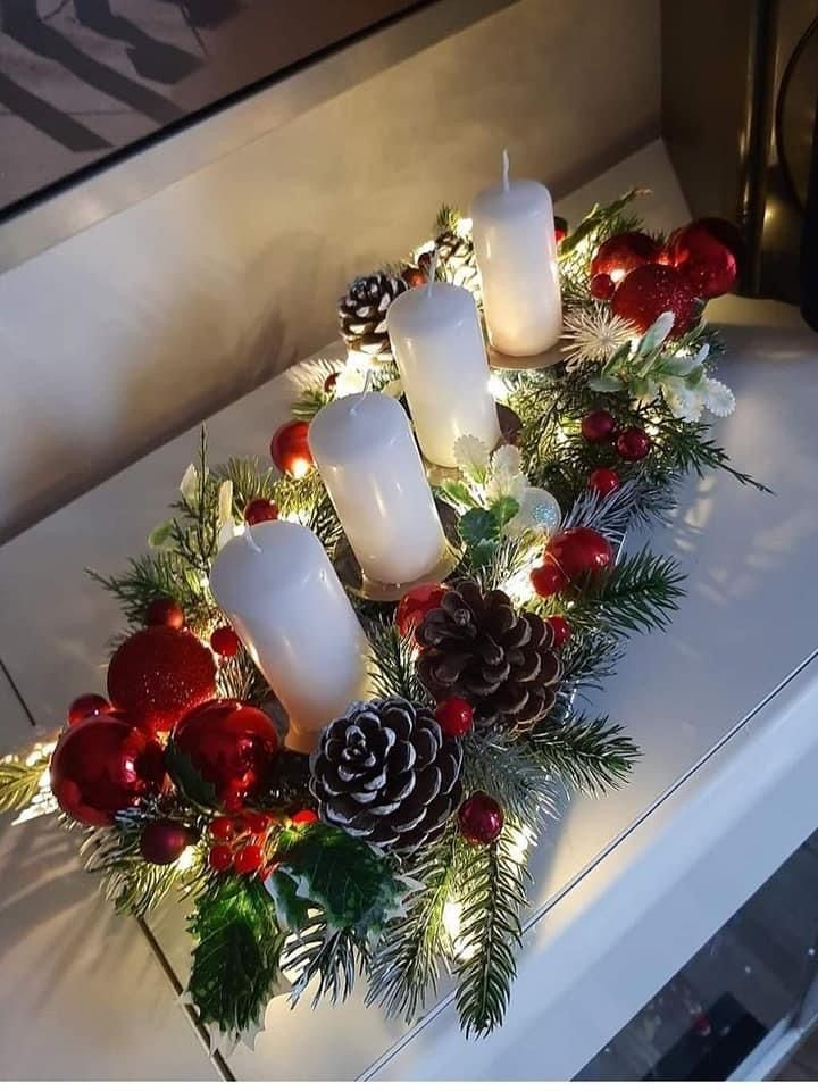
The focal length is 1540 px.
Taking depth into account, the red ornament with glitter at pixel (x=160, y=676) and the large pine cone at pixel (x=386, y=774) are 13.6 centimetres apart.
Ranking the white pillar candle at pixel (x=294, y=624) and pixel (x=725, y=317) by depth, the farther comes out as pixel (x=725, y=317).
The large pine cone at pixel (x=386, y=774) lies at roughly 63.6 centimetres from the camera.
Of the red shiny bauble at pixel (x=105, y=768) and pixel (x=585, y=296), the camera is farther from pixel (x=585, y=296).
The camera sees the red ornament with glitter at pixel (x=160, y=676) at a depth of 71.4 centimetres.
